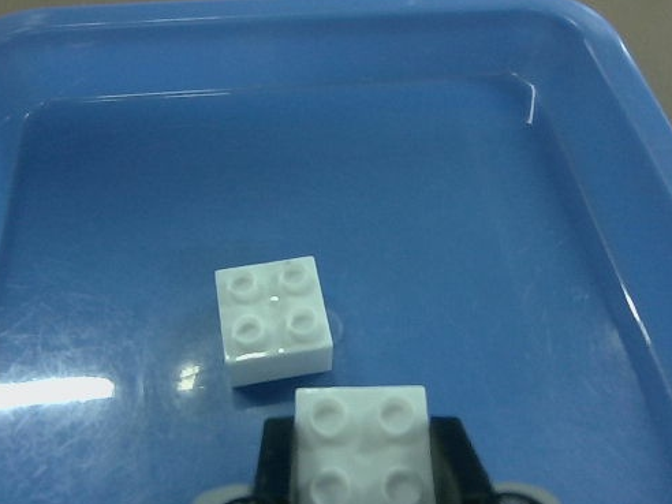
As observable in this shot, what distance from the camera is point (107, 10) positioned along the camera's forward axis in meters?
0.248

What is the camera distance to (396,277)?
0.224m

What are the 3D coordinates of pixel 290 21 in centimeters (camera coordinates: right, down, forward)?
(-1.8, -9.3, 25.3)

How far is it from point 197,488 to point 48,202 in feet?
0.398

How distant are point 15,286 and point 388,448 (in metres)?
0.143

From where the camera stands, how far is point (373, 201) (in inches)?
9.51

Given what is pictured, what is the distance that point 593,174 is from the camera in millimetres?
244

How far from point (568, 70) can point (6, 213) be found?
22.7cm

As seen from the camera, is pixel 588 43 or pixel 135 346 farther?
pixel 588 43

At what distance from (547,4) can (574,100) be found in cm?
4.3

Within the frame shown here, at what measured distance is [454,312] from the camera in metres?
0.218

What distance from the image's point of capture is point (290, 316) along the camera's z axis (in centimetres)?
19.0

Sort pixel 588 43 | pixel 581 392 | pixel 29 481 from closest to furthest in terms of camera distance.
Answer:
pixel 29 481
pixel 581 392
pixel 588 43

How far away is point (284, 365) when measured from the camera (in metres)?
0.192

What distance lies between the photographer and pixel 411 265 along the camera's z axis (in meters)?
0.227

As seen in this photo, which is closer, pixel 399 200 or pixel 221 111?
pixel 399 200

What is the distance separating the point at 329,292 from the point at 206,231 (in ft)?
0.168

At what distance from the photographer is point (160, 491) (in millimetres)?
182

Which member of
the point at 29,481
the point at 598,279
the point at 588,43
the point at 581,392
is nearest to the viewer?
the point at 29,481

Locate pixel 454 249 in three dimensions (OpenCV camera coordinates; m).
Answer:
(0.043, -0.001, 0.232)

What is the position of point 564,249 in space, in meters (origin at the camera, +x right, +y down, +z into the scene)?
(0.083, -0.001, 0.234)

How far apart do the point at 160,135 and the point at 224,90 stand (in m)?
0.035

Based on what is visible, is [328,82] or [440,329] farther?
[328,82]
